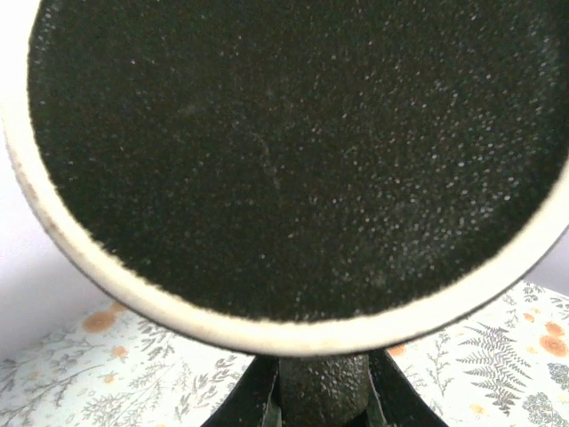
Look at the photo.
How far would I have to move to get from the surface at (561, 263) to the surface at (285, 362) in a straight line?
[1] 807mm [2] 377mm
[1] 807mm
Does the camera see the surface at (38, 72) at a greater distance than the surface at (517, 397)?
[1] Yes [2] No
[2] No
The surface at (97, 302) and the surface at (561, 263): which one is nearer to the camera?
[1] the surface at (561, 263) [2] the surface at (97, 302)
[2] the surface at (97, 302)
